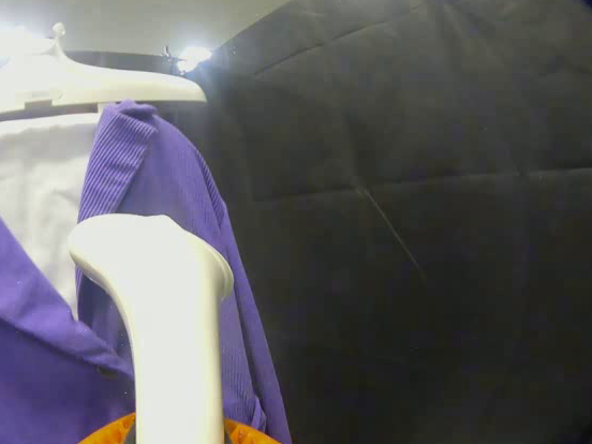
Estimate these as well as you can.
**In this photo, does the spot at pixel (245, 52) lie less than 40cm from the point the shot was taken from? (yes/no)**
No

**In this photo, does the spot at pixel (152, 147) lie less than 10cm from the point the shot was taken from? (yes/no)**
No

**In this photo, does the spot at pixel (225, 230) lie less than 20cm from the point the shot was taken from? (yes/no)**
No

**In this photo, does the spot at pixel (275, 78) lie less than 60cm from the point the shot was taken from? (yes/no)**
No

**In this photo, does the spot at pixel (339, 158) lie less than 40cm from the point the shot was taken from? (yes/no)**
No

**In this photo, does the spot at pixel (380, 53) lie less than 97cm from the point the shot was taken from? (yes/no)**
Yes

